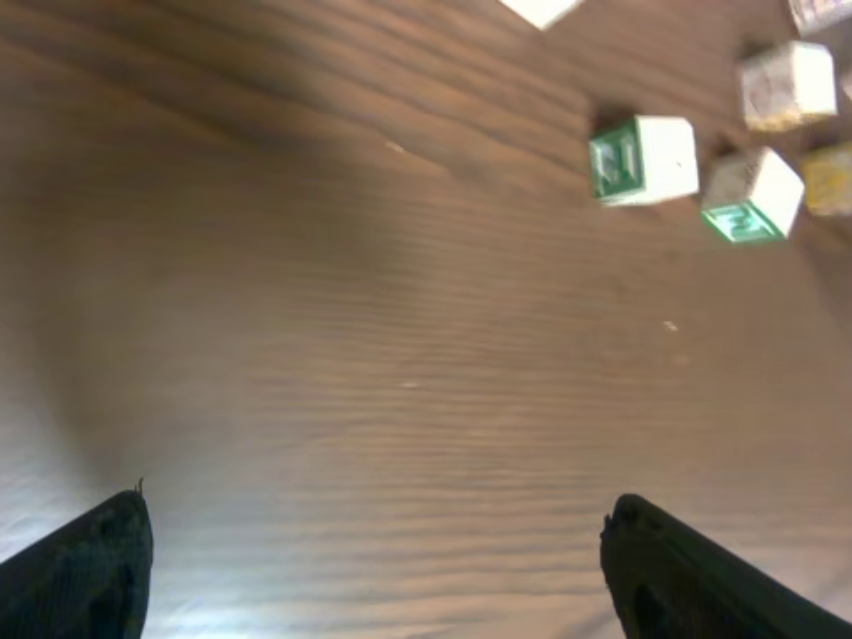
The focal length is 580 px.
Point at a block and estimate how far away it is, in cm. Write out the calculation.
Position in the image: (755, 192)
Endpoints: (736, 242), (770, 150)
Size in pixels = √((770 − 736)² + (242 − 150)²) = 98 px
Physical size ≈ 4.6 cm
Distance = focal length × physical size / size in pixels = 580 × 4.6 / 98 = 27.2 cm
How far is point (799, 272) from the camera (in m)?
0.325
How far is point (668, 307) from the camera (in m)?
0.281
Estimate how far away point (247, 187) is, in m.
0.199
